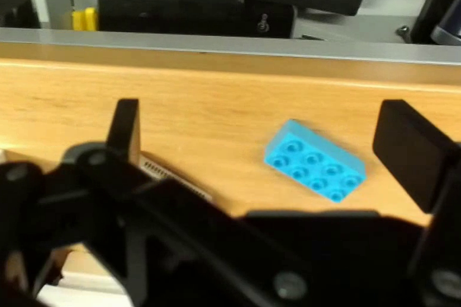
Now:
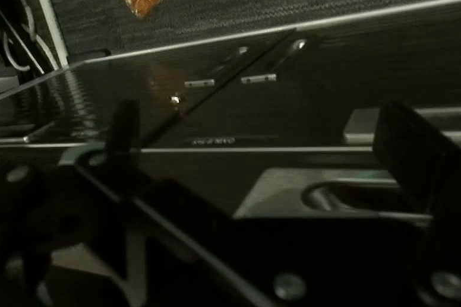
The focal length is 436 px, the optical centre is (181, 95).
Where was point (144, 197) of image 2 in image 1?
on the gripper
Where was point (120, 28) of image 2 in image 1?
out of view
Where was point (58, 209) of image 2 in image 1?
on the gripper
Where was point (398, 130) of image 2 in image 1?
on the gripper
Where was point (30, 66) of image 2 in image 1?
out of view
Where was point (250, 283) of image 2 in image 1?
on the gripper
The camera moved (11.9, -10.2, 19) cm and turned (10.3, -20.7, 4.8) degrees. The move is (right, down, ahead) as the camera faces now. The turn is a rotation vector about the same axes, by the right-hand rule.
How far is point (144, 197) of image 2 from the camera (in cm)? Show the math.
Match in image 1: it moves with the camera, so can't triangulate
Depth by eye ≈ 9.0 cm
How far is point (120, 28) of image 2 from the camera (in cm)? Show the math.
Match in image 1: out of view, so can't triangulate
Depth by eye ≈ 135.7 cm
